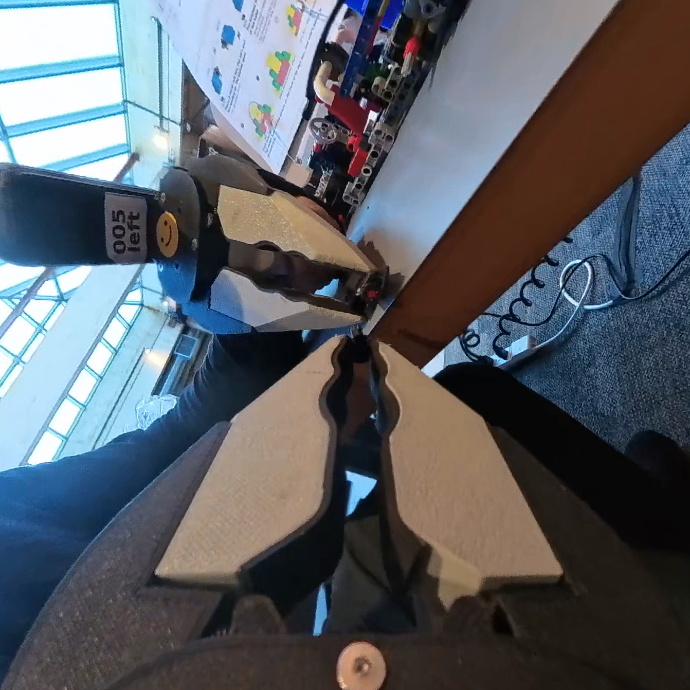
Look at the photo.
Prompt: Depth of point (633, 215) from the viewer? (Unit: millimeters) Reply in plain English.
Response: In this image, the depth of point (633, 215) is roughly 1028 mm.

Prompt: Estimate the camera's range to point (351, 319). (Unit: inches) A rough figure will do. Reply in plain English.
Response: In this image, the depth of point (351, 319) is roughly 7 in.

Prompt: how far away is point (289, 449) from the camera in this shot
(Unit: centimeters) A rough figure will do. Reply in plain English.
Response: The camera is separated from point (289, 449) by 9 cm.

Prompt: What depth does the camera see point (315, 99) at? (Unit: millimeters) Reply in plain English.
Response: Point (315, 99) appears at a camera distance of 325 mm.

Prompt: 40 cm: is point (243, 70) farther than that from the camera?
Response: Yes

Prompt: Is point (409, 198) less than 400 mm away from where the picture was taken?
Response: Yes

